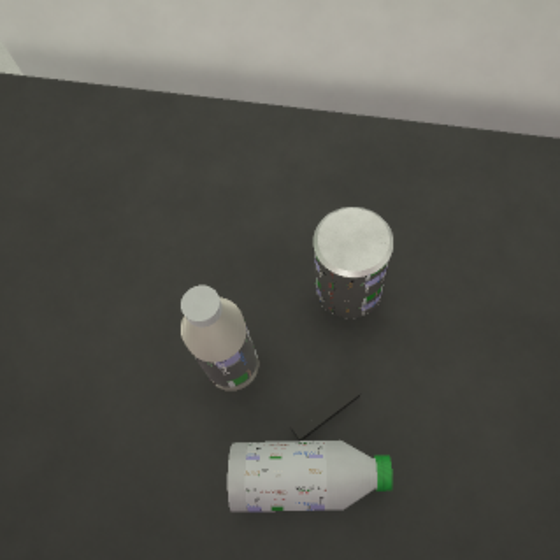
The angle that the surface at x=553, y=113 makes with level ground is 90 deg.
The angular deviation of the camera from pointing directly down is 25 deg.
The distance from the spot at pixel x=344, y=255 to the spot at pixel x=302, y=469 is 19.0 centimetres.
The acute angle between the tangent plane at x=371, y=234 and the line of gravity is 90 deg.
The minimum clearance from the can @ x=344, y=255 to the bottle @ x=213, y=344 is 8.5 centimetres.
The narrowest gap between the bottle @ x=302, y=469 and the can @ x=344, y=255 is 13.0 centimetres.
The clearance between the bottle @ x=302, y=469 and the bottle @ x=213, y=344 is 5.7 centimetres.
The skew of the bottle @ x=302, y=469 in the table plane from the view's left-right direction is 0 deg.
